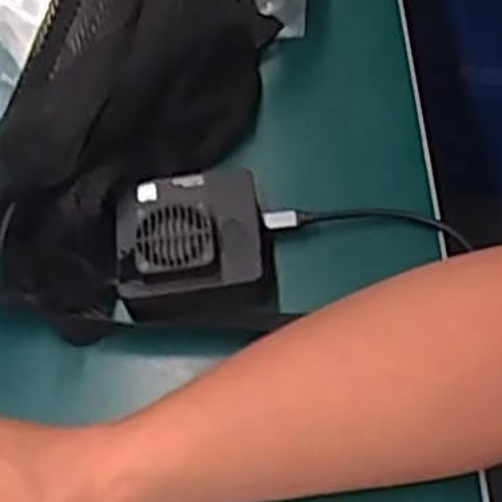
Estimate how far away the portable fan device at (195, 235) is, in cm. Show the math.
Endpoints: (116, 253), (272, 253)
Physical size ≈ 8.4 cm
Size in the image = 272 - 116 = 156 px
Focal length ≈ 910 px
Depth = focal length · physical size / size in the image = 910 · 8.4 / 156 = 49.0 cm
